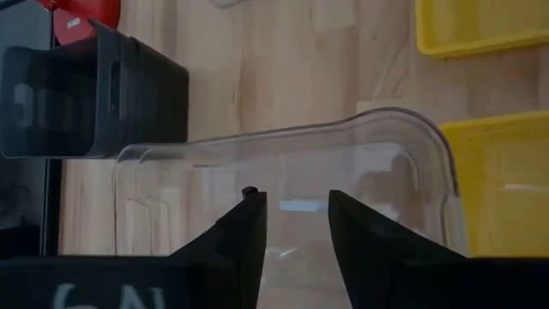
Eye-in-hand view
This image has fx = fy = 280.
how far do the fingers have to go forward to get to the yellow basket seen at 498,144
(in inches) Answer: Roughly 5.1 in ahead of the tips.
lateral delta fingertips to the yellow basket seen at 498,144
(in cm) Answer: I'd say 18.1 cm right.
